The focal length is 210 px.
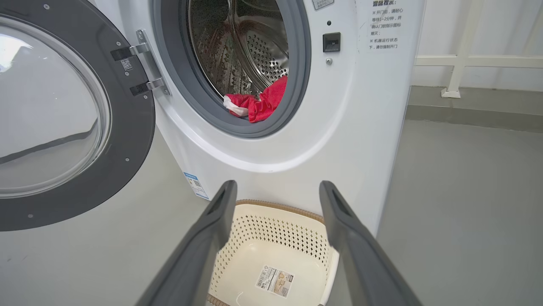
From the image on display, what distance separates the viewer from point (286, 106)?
0.36 meters

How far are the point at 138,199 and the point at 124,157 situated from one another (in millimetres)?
458

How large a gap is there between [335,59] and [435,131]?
2.567 feet

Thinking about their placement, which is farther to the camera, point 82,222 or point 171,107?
point 82,222

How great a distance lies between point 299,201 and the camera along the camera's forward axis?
47.0 centimetres

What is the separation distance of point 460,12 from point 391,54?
89.4 cm

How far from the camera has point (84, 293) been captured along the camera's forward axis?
0.54m

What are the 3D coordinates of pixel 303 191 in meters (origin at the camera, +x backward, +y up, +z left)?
(-0.441, -0.079, -0.068)

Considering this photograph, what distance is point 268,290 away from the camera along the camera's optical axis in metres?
0.46

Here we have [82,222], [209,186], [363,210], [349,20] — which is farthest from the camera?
[82,222]

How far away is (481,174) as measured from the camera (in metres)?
0.62

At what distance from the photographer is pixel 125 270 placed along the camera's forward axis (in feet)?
1.91

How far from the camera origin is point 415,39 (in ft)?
0.69

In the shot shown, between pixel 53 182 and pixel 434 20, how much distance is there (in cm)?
130.4

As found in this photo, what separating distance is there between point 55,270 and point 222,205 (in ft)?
3.03

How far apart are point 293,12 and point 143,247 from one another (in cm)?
73.7

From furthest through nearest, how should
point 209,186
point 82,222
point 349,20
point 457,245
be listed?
point 82,222 → point 209,186 → point 457,245 → point 349,20

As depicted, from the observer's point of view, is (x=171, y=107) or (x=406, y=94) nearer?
(x=406, y=94)

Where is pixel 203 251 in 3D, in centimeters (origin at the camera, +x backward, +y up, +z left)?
(-6.8, -3.2, 2.2)

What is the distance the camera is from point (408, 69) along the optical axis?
228 mm

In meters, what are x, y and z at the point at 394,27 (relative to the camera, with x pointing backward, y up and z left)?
(-0.212, 0.131, -0.128)

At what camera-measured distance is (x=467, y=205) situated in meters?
0.55

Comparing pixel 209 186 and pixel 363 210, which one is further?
pixel 209 186
